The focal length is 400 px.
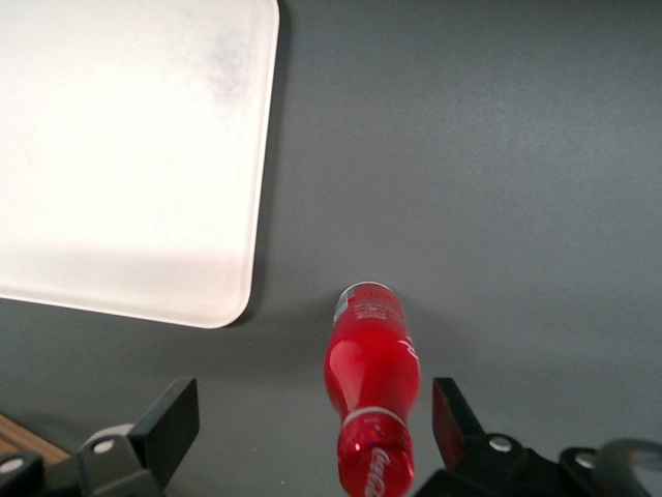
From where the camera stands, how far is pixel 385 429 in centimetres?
14.5

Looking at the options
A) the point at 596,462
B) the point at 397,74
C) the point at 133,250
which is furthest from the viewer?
the point at 133,250

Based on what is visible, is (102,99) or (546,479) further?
(102,99)

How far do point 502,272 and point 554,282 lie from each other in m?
0.043

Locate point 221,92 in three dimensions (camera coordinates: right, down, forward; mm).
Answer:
(-87, -119, 302)

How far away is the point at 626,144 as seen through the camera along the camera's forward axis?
0.973 ft

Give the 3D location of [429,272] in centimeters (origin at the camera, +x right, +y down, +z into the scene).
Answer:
(7.4, 1.9, 31.6)

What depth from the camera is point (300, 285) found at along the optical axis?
32.1 cm

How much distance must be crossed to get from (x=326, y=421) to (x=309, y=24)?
1.037 feet

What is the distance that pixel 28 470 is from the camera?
0.089 metres

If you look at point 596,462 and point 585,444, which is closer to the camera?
point 596,462

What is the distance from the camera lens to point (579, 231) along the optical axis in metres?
0.307

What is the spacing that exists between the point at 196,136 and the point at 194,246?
8.7cm

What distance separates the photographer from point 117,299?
0.327 metres

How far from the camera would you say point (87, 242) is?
1.056 ft

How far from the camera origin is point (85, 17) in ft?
0.976

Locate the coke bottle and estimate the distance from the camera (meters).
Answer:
(369,399), 0.165 meters

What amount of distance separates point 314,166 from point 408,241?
93 mm
